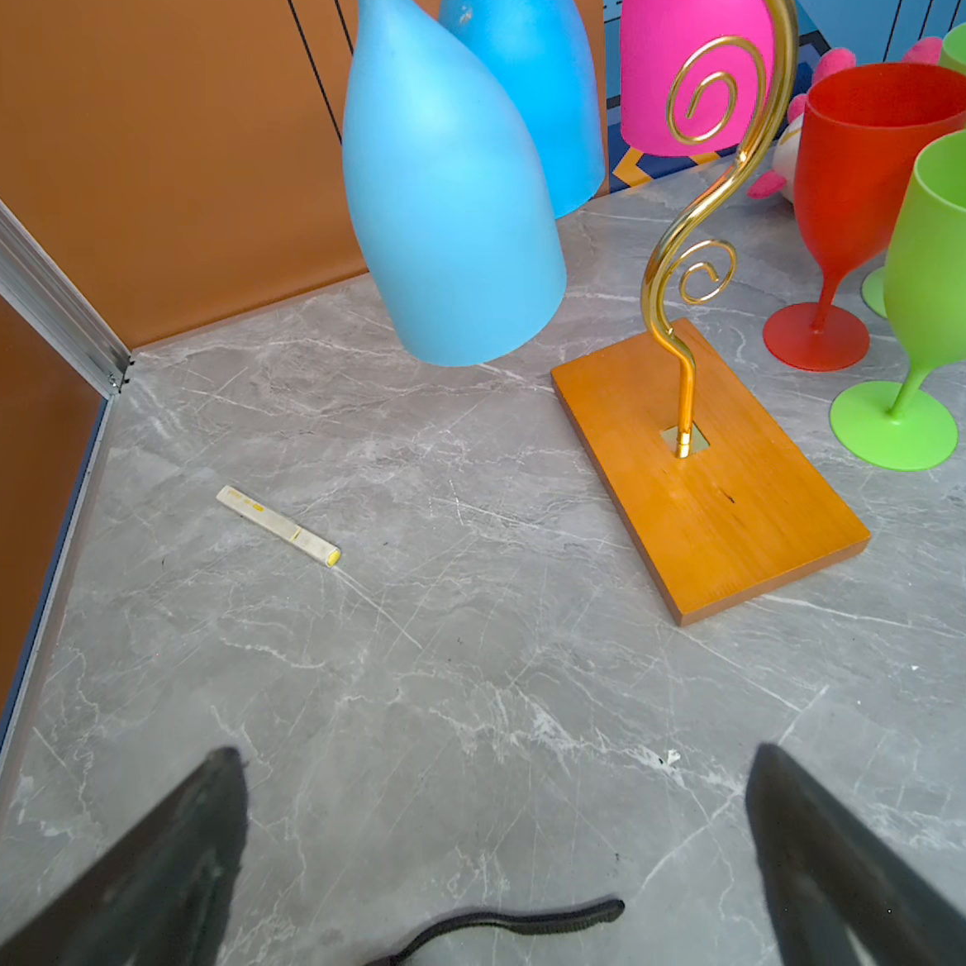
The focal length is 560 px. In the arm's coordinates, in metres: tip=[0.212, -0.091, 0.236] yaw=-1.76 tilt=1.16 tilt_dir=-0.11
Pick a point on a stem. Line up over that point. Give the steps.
Stem: at (917, 372)
Going straight down, the gripper lands at: (576, 888)
Offset right in the image ≈ 0.232 m
Offset up in the image ≈ 0.230 m
Image right, in the arm's axes = (cos(yaw), sin(yaw)) = (cos(-1.76), sin(-1.76)) = (-0.188, -0.982)
Image up, in the arm's axes = (-sin(yaw), cos(yaw)) = (0.982, -0.188)
Move = offset right × image right + offset up × image up = 0.232 × (-0.188, -0.982) + 0.230 × (0.982, -0.188) = (0.182, -0.271) m
Target = tip + move = (0.212, -0.091) + (0.182, -0.271) = (0.394, -0.362) m
Distance to move = √(0.182² + (-0.271)²) = 0.326 m
Lined up before moving (within 0.02 m)? 0.326 ≥ 0.02, so no
